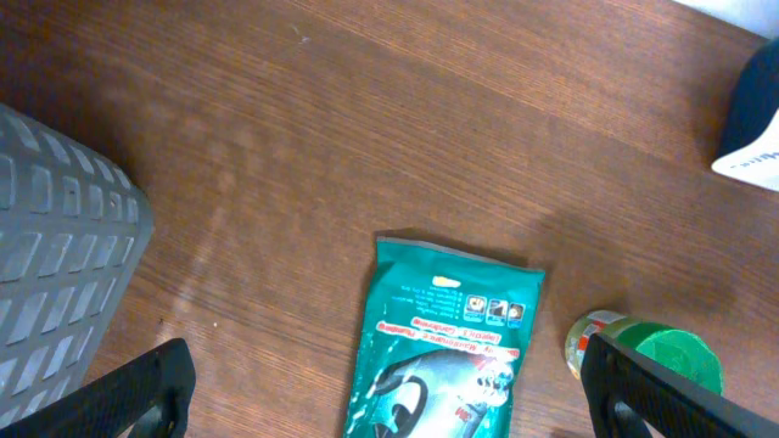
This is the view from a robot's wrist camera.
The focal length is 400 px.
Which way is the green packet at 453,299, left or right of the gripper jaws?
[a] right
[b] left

a

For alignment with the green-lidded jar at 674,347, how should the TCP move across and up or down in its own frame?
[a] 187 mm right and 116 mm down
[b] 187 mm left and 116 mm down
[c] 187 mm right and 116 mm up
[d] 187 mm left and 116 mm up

a

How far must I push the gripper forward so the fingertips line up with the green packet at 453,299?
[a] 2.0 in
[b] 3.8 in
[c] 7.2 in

c

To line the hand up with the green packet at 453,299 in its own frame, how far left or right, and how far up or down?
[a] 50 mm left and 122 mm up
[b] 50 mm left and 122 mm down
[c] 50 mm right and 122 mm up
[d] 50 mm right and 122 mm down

d

